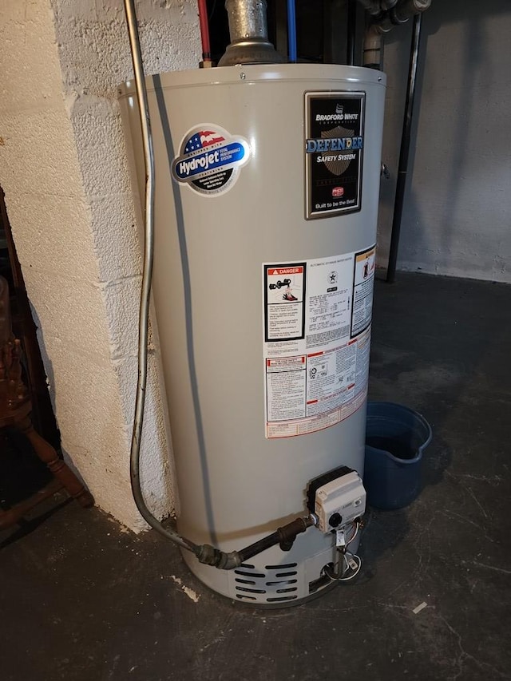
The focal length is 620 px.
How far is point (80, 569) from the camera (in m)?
1.575
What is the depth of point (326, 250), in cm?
118.2
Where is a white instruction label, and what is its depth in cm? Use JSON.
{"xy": [315, 341], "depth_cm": 123.2}
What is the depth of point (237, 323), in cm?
120.1
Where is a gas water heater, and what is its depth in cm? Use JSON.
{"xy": [265, 307], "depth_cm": 118.6}
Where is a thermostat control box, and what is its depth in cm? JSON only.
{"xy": [337, 498], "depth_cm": 132.7}
